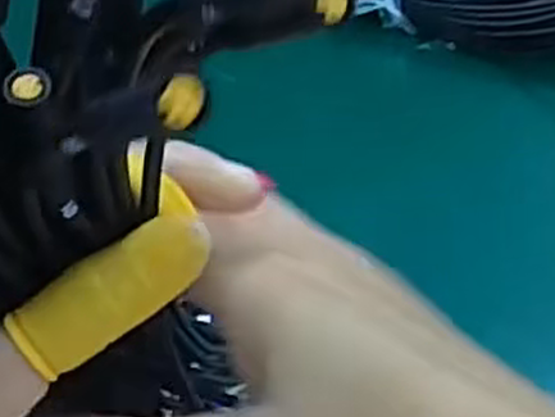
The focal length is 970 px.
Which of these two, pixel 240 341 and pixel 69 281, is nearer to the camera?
pixel 69 281

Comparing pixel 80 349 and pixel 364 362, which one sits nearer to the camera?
pixel 80 349

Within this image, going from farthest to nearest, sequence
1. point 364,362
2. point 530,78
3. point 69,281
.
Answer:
point 530,78
point 364,362
point 69,281

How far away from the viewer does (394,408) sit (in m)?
0.256

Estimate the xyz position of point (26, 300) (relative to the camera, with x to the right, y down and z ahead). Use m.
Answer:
(-0.057, 0.021, 0.228)

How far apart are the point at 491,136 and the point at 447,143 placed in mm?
32

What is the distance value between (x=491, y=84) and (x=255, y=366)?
44.2 centimetres

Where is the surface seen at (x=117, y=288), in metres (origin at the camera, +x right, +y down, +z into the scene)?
(-0.037, 0.019, 0.234)

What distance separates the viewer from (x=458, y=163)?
0.667 metres

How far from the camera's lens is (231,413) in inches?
10.38

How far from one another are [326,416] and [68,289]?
77 mm

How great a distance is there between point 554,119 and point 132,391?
418mm

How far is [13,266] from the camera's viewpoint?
0.726 feet

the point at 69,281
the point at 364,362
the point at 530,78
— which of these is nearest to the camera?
the point at 69,281

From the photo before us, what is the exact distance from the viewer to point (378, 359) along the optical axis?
25.8cm

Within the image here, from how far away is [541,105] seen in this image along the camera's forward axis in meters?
0.639

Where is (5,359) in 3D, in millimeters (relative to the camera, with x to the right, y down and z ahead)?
(-60, 34, 224)

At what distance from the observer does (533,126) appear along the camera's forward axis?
64.0cm

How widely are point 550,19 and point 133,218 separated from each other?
474 mm

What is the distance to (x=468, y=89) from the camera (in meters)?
0.668

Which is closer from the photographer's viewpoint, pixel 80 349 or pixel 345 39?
pixel 80 349

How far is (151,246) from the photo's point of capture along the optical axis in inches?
9.29

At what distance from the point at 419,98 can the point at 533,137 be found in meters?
0.089
